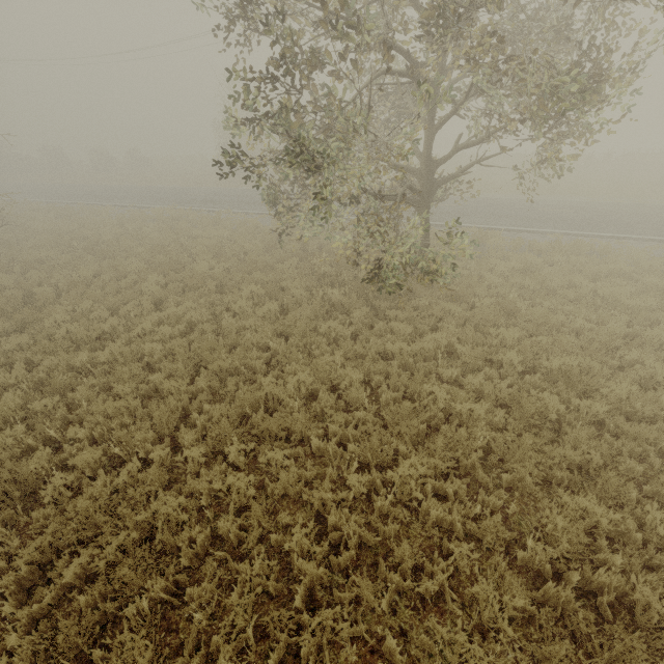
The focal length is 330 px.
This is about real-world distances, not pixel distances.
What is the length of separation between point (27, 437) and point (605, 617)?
28.6 feet

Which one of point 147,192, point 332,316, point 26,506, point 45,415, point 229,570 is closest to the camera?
point 229,570

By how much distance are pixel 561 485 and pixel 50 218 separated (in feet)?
86.2

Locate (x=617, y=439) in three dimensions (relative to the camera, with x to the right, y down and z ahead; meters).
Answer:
(4.91, 1.85, 5.71)

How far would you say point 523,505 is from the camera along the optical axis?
4789 mm

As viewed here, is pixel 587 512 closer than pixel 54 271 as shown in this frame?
Yes

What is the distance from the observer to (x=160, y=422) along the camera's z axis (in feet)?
19.2

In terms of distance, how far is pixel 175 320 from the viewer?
8.89 meters

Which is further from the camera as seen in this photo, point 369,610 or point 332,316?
point 332,316

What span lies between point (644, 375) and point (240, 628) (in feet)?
27.1

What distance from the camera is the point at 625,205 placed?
58.5ft

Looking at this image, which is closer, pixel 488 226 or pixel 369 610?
pixel 369 610

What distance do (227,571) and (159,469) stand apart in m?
2.14

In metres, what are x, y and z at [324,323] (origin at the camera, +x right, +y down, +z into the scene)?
(-0.20, -0.23, 8.60)

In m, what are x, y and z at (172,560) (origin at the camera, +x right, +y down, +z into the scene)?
(-2.08, 2.98, 4.33)

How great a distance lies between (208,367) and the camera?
23.6ft

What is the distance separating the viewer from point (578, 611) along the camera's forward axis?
3570 millimetres

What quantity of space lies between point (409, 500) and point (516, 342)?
4.51 meters

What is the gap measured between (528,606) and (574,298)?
8.56 meters

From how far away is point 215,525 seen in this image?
4695mm

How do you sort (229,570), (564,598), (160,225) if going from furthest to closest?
(160,225) → (229,570) → (564,598)

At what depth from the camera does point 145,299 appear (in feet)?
32.8
